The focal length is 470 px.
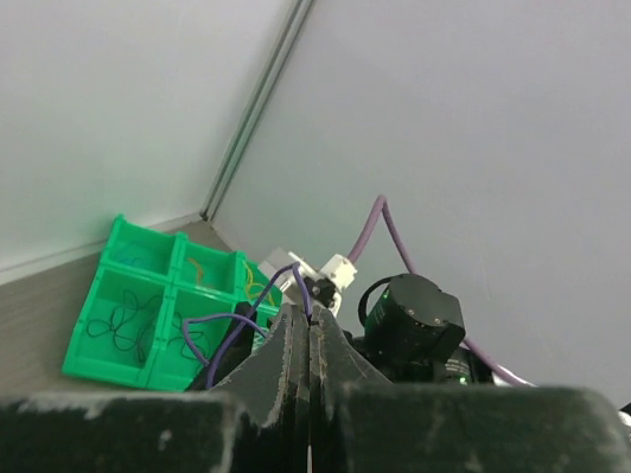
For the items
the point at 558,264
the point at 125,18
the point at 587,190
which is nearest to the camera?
the point at 125,18

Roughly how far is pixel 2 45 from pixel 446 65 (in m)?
0.610

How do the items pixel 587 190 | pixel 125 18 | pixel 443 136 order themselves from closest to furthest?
pixel 125 18, pixel 587 190, pixel 443 136

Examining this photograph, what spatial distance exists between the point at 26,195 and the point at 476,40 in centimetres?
72.6

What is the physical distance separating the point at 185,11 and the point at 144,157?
10.55 inches

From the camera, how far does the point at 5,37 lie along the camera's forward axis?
537 mm

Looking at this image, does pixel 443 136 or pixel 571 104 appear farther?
pixel 443 136

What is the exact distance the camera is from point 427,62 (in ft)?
2.529

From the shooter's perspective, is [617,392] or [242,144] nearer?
[617,392]

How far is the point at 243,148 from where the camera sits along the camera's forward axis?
1026mm

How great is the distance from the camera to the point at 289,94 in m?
0.936

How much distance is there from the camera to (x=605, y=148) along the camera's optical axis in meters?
0.656

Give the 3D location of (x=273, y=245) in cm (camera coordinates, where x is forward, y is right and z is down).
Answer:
(105.5, -9.5, 2.2)

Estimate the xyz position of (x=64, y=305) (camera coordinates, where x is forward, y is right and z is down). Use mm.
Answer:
(765, -416, 114)

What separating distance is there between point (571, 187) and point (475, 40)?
0.877 feet

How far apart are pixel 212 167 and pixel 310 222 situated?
0.255 metres

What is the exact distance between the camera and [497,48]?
27.86 inches

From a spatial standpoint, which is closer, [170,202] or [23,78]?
[23,78]

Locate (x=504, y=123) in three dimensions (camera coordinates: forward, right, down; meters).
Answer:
(0.725, 0.293, -0.174)

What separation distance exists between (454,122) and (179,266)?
1.751 ft

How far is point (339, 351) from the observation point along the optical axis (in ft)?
0.329

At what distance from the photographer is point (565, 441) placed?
3.2 cm

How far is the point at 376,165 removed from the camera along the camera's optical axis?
866mm
